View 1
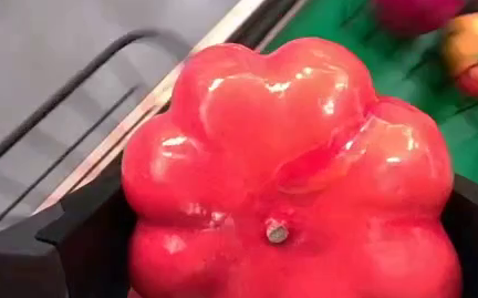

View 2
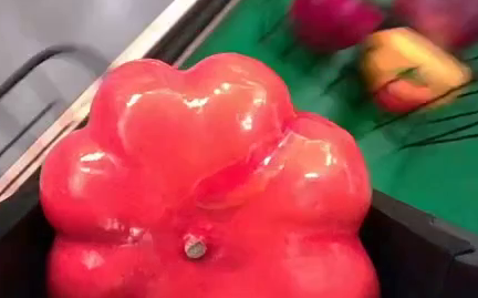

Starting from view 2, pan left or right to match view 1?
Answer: left
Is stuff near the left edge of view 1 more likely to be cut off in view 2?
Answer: yes
